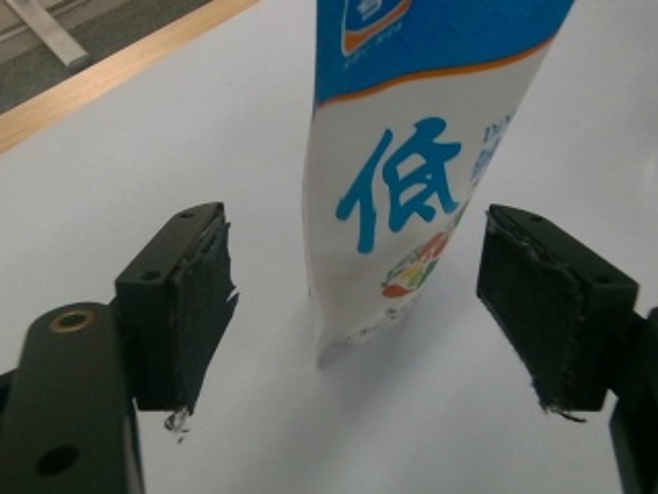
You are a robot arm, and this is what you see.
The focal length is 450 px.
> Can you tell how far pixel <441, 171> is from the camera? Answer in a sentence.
It's about 12.4 cm away.
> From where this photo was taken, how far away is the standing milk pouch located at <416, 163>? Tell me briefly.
11.9 cm from the camera.
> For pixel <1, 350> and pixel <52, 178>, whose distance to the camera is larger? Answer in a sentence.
The farther one is pixel <52, 178>.
